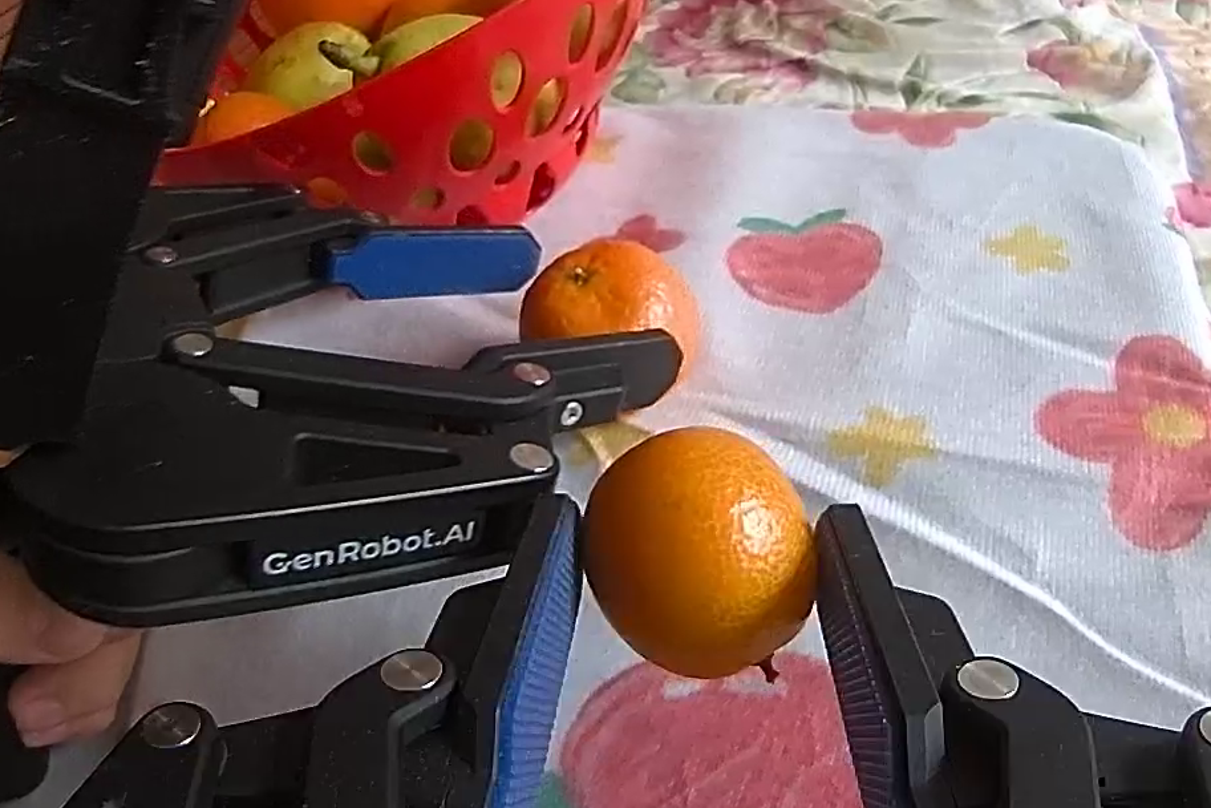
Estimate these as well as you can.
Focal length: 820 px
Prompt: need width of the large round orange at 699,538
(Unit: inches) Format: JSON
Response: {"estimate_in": 1.2}

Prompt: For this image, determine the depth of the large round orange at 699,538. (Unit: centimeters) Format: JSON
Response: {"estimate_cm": 10.5}

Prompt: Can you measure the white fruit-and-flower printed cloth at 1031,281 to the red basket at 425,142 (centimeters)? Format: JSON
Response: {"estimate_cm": 17.8}

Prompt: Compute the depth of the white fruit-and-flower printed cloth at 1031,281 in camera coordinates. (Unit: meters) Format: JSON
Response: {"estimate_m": 0.229}

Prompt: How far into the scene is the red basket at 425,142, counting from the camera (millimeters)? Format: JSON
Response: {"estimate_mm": 213}

